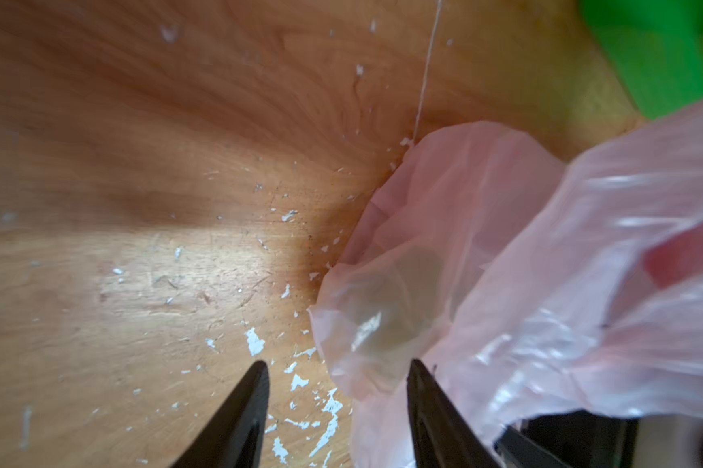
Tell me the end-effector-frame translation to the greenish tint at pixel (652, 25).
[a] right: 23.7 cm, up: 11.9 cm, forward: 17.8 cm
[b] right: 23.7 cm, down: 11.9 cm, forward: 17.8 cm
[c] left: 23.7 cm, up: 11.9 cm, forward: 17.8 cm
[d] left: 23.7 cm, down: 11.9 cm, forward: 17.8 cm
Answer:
[a]
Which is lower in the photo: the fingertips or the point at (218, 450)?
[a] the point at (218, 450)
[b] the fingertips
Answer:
[a]
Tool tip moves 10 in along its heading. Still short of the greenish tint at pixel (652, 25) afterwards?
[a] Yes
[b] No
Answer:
[b]
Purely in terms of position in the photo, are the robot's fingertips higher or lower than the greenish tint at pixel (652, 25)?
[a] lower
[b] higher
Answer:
[a]
